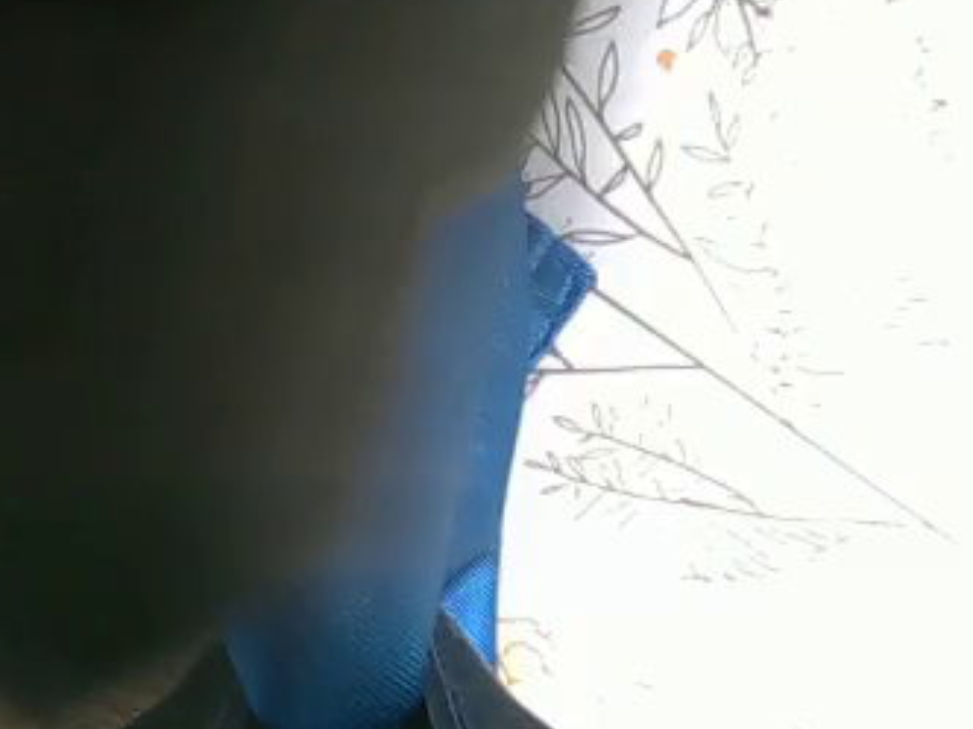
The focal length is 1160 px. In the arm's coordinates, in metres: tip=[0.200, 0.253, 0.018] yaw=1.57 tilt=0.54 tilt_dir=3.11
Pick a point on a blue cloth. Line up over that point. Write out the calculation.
Blue cloth: pixel (335, 663)
Going straight down, the gripper lands at: (342, 635)
Gap right in the picture ≈ -0.001 m
Gap up in the picture ≈ 0.010 m, after correcting for the viewing angle (in raw pixels, the point is below the landing spot)
Picture right, in the arm's axes = (cos(yaw), sin(yaw)) = (cos(1.57), sin(1.57)) = (0.001, 1.000)
Picture up, in the arm's axes = (-sin(yaw), cos(yaw)) = (-1.000, 0.001)
Move = gap right × picture right + gap up × picture up = -0.001 × (0.001, 1.000) + 0.010 × (-1.000, 0.001) = (-0.010, -0.001) m
Target = tip + move = (0.200, 0.253) + (-0.010, -0.001) = (0.190, 0.252) m
Distance to move = √((-0.010)² + (-0.001)²) = 0.010 m
Already lined up (within 0.02 m)? 0.010 < 0.02, so yes
